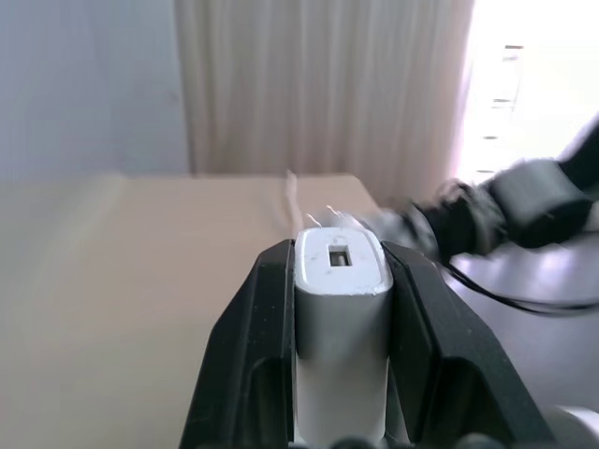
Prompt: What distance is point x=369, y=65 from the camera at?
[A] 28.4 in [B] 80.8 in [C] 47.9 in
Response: C

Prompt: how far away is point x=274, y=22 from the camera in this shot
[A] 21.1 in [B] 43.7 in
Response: B

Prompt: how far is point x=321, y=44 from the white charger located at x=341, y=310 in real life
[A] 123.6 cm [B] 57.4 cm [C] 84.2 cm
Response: A

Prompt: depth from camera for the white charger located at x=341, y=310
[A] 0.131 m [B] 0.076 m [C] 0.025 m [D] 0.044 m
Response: B

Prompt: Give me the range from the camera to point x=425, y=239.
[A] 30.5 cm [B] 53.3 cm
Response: A

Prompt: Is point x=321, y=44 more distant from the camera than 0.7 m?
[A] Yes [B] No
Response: A

